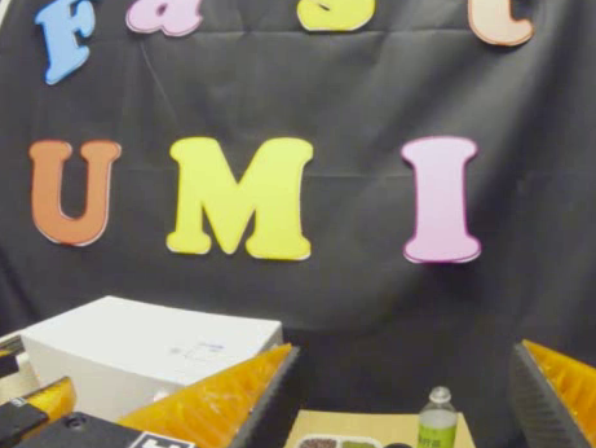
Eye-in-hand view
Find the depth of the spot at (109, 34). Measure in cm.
99.0 centimetres
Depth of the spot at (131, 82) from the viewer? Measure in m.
0.982 metres
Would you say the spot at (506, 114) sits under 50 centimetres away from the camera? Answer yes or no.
no
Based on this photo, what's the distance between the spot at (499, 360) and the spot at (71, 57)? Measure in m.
1.495 metres
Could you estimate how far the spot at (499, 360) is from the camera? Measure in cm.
85.2 centimetres
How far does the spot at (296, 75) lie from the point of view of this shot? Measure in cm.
92.7 centimetres
